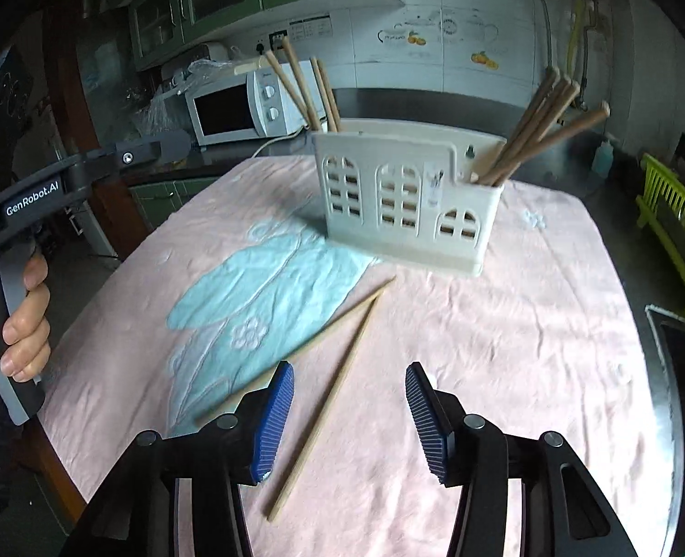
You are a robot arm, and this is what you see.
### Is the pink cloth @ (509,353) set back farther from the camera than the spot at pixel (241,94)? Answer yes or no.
no

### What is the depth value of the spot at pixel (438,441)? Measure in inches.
2.7 inches

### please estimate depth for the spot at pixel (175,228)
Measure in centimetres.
44.2 centimetres

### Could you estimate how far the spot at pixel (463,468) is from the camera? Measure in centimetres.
6.1 centimetres

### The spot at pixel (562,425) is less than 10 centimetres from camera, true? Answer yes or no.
no

